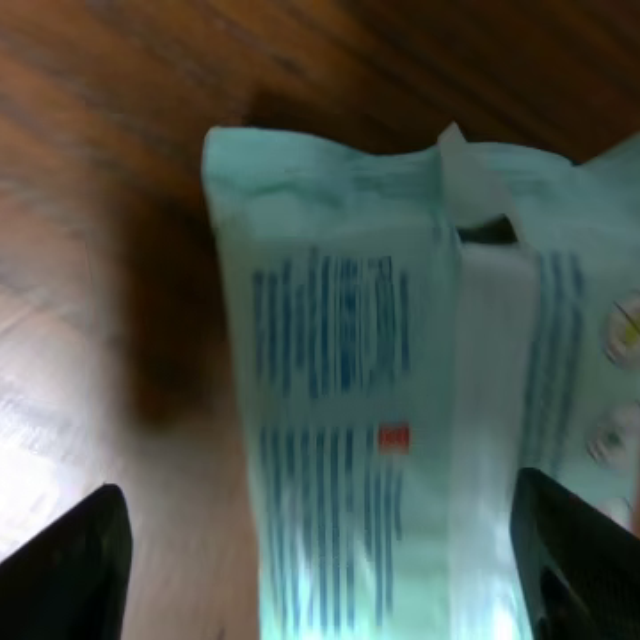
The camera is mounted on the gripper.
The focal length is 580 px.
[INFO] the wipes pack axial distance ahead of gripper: 19 millimetres
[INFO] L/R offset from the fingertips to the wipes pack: right: 24 millimetres
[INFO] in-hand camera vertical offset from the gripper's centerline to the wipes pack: up: 23 millimetres
